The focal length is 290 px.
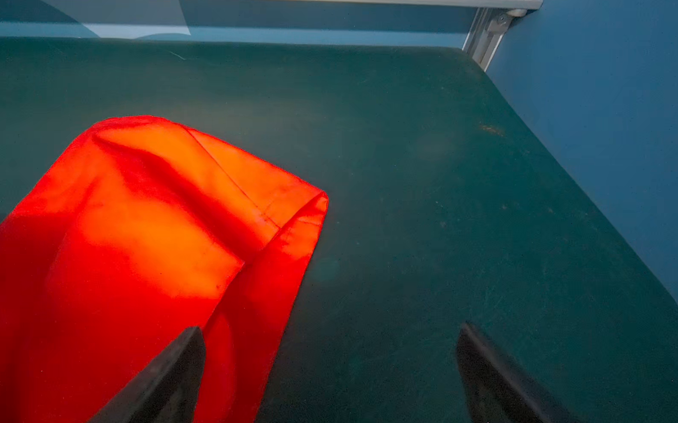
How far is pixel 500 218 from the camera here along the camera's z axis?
0.240m

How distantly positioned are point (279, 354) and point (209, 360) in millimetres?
36

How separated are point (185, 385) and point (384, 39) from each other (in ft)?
1.361

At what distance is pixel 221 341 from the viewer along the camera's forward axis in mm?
160

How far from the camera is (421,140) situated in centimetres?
28.5

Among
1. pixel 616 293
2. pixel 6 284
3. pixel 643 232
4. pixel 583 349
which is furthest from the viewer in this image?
pixel 643 232

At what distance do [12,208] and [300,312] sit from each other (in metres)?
0.211

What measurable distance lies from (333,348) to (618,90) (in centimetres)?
31.0

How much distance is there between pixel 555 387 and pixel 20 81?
0.505 meters

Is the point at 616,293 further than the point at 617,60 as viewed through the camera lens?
No

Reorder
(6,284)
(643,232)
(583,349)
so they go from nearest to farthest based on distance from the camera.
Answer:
1. (6,284)
2. (583,349)
3. (643,232)

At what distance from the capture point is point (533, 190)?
0.861ft

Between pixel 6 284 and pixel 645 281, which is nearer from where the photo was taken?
pixel 6 284

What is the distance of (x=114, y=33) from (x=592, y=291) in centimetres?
54.1

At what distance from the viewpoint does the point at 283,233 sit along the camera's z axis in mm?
203

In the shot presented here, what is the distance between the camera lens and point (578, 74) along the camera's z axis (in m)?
0.285

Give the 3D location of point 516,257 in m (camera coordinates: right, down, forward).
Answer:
(0.128, 0.030, 0.222)

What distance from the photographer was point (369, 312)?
0.609 feet

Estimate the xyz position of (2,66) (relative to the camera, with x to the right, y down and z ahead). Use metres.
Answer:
(-0.368, -0.147, 0.276)

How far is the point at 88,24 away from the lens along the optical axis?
0.317 metres

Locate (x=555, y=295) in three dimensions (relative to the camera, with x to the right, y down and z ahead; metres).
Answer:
(0.143, 0.051, 0.208)

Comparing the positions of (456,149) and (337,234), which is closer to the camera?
(337,234)

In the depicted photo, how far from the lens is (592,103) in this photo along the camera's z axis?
10.84 inches
